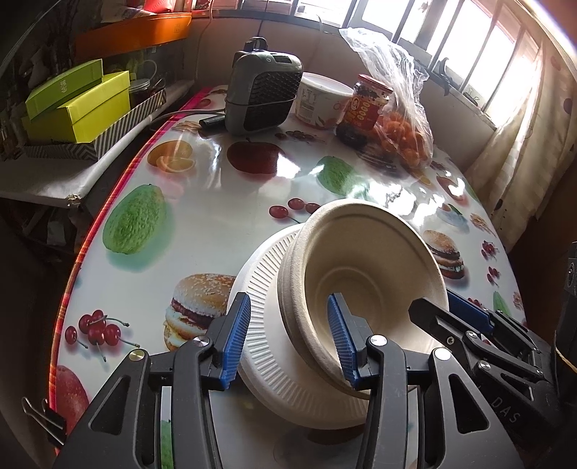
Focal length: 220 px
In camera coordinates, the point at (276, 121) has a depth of 31.8 centimeters.
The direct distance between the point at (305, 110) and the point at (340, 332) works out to 39.9 centimeters.
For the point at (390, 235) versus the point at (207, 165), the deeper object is the point at (207, 165).
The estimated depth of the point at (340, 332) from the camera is 8.9 centimeters.
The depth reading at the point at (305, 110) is 36.6 centimeters.
